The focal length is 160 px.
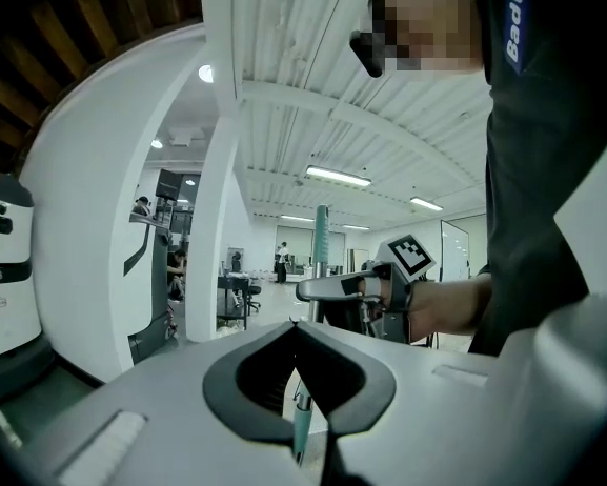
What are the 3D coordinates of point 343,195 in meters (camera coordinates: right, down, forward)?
(0.949, -1.130, 3.635)

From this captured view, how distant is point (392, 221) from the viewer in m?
5.413

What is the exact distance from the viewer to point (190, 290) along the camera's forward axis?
1184 millimetres

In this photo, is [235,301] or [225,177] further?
[235,301]

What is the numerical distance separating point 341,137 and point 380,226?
416.2 cm

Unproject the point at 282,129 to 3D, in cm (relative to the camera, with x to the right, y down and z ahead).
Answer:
(-27.5, -159.2, 194.6)

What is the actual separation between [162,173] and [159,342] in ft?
5.924

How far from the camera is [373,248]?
227.49 inches

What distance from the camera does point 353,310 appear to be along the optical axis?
215mm

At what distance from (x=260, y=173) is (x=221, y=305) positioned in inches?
102.49

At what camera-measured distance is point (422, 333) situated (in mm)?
166

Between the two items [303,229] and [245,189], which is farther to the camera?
[303,229]

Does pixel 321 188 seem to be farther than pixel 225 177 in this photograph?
Yes

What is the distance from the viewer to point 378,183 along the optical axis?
327.5cm

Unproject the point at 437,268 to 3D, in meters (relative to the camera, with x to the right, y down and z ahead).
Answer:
(3.863, 0.726, 3.843)

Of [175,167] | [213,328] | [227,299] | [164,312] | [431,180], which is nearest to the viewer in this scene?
[164,312]

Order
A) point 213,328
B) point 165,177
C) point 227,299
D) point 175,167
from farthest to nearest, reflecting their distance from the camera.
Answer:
point 175,167, point 227,299, point 165,177, point 213,328

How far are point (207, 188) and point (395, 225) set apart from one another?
5.569 metres

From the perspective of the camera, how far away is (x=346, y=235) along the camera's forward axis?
21.187ft

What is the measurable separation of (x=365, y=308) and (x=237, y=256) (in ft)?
10.814

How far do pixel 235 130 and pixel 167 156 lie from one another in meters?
7.228

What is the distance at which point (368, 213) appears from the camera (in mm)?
5171

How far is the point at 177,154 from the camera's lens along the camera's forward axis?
17.321 ft
